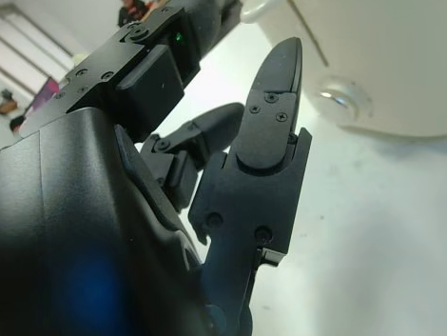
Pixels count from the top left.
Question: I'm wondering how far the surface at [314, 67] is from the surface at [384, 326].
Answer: 5.9 inches

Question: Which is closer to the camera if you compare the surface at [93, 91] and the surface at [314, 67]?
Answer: the surface at [93, 91]

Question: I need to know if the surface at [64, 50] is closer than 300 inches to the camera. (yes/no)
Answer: yes

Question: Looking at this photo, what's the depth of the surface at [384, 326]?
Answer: 5.3 inches

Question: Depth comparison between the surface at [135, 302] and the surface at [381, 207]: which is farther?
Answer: the surface at [381, 207]

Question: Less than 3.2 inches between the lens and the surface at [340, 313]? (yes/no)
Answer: no

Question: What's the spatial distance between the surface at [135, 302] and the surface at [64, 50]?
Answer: 174.8 inches

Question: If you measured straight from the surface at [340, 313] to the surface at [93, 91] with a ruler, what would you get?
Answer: 6.2 inches

